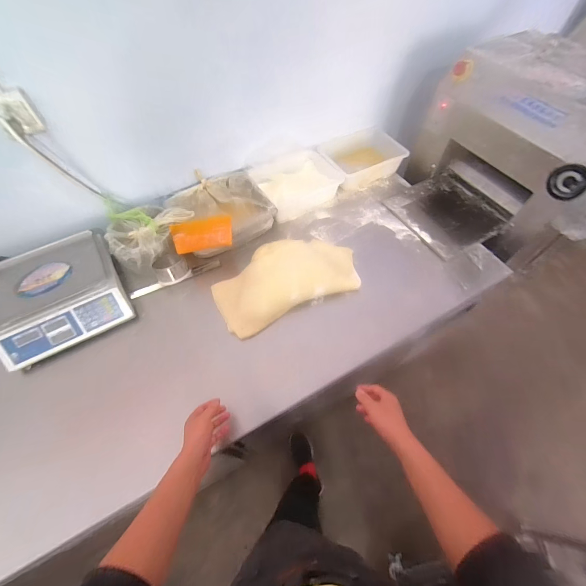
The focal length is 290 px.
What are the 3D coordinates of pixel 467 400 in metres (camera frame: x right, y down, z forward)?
(0.922, 0.564, 1.543)

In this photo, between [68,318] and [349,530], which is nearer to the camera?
[68,318]

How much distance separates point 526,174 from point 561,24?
116.0 cm

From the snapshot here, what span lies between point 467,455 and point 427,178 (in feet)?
4.475

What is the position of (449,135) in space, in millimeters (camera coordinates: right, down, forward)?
(592, -599, 1111)

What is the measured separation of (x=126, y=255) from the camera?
3.024 feet

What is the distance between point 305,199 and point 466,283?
662mm

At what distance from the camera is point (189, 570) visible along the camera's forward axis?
4.139 feet

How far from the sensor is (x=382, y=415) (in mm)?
570

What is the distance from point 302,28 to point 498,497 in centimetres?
227.2

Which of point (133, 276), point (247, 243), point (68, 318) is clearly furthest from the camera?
point (247, 243)

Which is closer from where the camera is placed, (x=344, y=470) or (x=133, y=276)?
(x=133, y=276)

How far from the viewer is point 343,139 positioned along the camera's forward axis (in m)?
1.234

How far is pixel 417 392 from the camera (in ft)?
5.268

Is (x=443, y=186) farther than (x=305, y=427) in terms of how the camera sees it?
No

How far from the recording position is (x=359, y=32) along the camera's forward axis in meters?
1.421

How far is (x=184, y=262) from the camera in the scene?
93.8 centimetres

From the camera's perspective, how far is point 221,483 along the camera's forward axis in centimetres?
136.8

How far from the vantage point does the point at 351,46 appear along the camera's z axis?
4.744 ft

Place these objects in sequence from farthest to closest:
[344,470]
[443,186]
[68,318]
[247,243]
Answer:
[344,470], [443,186], [247,243], [68,318]

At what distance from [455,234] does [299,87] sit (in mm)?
916

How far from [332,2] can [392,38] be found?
1.155ft

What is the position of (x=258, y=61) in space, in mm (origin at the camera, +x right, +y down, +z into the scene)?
(-143, -959, 1206)
